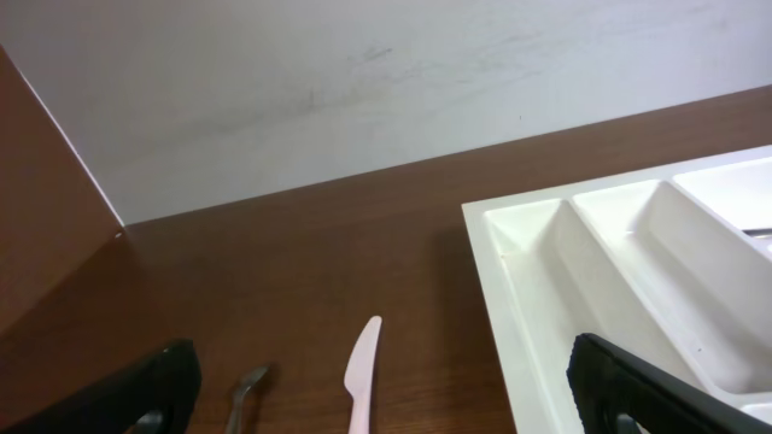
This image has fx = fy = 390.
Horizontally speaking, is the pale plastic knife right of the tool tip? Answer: No.
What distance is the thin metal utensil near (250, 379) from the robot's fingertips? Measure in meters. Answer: 0.257 meters.
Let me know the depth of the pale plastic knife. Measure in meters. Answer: 0.290 meters.
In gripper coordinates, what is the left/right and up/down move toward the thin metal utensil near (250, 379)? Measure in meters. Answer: 0.108 meters left, 0.178 meters down.
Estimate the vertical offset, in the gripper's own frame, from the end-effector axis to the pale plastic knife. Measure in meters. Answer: 0.164 meters down.
